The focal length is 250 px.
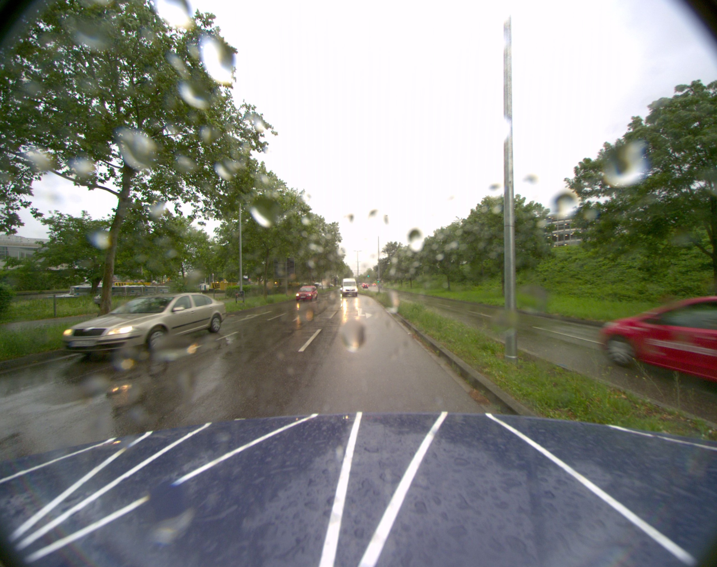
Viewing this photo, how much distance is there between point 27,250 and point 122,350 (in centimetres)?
7702

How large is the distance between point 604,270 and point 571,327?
14419 mm

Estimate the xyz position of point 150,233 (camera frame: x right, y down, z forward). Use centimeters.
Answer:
(-1109, -278, 1330)

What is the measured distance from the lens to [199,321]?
26.2ft

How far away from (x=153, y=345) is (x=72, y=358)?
135cm

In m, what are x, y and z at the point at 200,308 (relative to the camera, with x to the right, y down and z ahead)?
(-5.46, 0.77, 8.65)

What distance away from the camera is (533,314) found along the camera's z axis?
45.8 ft

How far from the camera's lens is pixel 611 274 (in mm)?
20118

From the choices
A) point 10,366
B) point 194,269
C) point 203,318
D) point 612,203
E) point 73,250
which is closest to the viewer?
point 10,366

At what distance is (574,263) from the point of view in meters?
26.3

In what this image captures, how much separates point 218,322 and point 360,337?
17.0 ft

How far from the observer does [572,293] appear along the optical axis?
19.1 m

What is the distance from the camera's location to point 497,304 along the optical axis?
18.3 m

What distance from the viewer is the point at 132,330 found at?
5.83 metres

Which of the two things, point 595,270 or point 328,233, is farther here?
point 328,233

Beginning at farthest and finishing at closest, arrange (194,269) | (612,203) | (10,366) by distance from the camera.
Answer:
(194,269) > (612,203) > (10,366)

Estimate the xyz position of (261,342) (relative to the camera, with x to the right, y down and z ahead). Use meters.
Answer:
(-3.01, 1.71, 7.69)

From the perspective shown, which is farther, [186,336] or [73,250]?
[73,250]

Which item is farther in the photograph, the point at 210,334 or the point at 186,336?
the point at 210,334

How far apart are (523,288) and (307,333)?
997 inches

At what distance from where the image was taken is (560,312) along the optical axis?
13.0 metres

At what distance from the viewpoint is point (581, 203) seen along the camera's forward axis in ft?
39.9

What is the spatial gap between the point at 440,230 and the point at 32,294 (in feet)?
155
